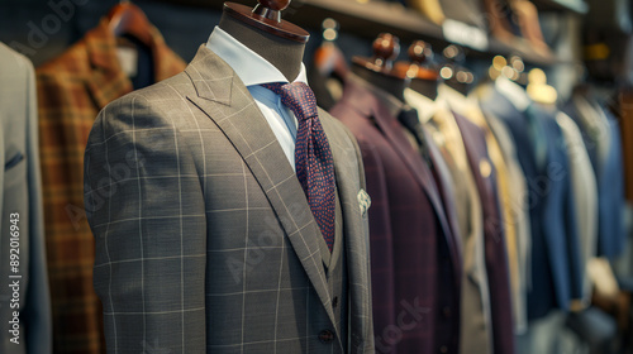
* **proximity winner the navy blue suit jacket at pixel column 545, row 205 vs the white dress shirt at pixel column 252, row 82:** white dress shirt
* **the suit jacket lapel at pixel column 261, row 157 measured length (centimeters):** 47
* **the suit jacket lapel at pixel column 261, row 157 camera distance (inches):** 52
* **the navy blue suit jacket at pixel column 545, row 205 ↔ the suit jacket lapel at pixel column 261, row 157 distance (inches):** 50
